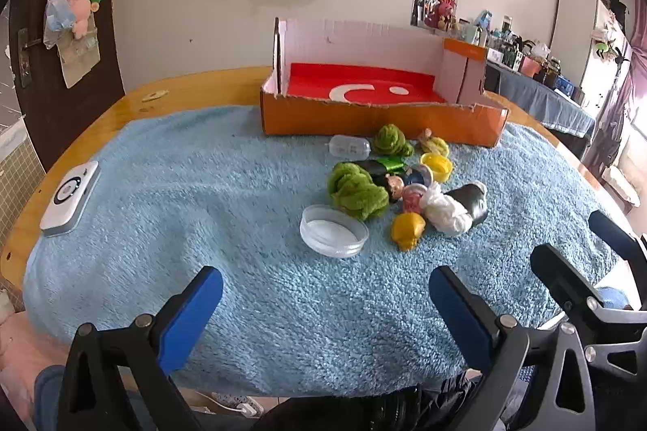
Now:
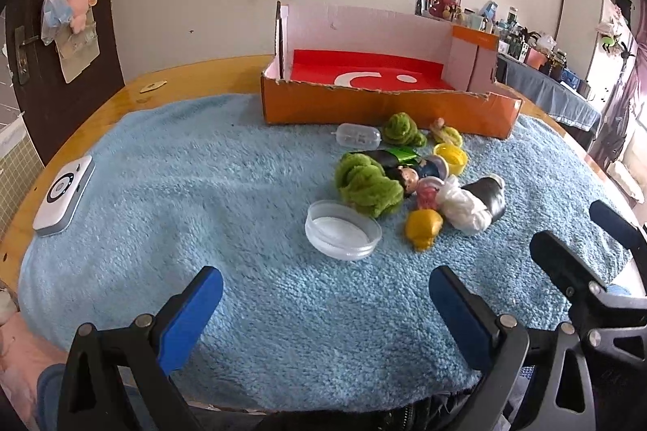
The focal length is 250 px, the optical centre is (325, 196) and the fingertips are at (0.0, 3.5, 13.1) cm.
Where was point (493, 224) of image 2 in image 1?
[476, 227]
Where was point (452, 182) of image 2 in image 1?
[434, 188]
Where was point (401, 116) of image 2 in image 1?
[390, 128]
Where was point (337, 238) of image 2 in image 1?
[328, 238]
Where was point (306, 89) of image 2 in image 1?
[302, 103]
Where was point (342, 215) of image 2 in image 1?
[334, 218]
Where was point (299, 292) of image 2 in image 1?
[294, 286]
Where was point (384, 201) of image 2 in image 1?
[370, 205]
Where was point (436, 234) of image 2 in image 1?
[419, 236]
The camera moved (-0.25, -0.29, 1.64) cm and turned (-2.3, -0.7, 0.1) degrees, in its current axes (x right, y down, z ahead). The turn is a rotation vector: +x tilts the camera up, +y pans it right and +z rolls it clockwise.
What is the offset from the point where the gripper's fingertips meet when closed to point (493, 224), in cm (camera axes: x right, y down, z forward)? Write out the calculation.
Match in image 1: (476, 227)
Lens distortion: too large to triangulate
Depth by eye: about 15.0 cm
Right of the camera: about 12.1 cm
Down from the camera: about 2.0 cm
Offset = (right, down, depth) - fingertips = (12.1, 2.0, 15.0) - (0.0, 3.5, 13.1) = (12.1, -1.5, 1.9) cm
Would the fingertips close on that exact spot? no
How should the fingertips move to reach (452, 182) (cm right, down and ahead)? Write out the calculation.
Match in image 1: (434, 188)
Lens distortion: too large to triangulate
Depth by eye: about 14.5 cm
Right of the camera: about 8.1 cm
Down from the camera: about -0.9 cm
Offset = (right, down, depth) - fingertips = (8.1, -0.9, 14.5) - (0.0, 3.5, 13.1) = (8.1, -4.4, 1.4) cm
Would the fingertips close on that exact spot? no
